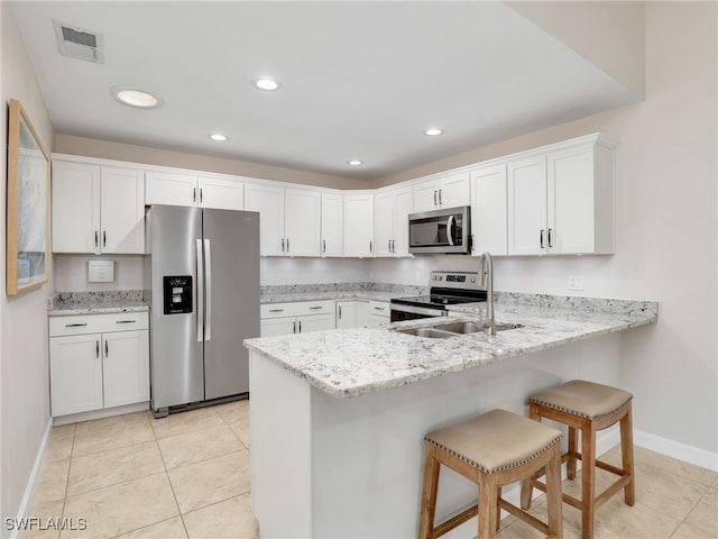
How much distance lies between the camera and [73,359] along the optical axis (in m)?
3.09

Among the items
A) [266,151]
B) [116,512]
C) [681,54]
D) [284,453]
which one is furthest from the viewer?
[266,151]

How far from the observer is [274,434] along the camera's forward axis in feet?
5.34

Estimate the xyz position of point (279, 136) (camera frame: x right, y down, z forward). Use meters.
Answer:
(-0.71, -1.19, 3.54)

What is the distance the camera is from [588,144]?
107 inches

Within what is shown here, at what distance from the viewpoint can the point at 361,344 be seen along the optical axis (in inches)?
69.8

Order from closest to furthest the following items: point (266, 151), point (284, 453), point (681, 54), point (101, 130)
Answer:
point (284, 453), point (681, 54), point (101, 130), point (266, 151)

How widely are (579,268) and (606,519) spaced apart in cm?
175

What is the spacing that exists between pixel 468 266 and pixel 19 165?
3482 mm

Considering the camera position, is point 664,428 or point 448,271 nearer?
point 664,428

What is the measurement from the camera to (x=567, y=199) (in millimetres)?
2863

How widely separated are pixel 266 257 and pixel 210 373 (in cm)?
152

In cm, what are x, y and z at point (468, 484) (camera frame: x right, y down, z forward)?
(51, 99, 182)

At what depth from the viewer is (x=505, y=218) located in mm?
3299

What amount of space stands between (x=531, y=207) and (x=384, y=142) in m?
1.45

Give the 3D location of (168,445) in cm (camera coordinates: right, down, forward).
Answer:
(-134, 124, 278)

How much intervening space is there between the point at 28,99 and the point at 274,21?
1509mm

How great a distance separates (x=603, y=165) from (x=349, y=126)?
6.31 ft

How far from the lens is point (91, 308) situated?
10.7 feet

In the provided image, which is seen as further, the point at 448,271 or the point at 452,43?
the point at 448,271

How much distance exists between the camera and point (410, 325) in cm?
225

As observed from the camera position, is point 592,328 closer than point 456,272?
Yes

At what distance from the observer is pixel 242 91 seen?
261 centimetres
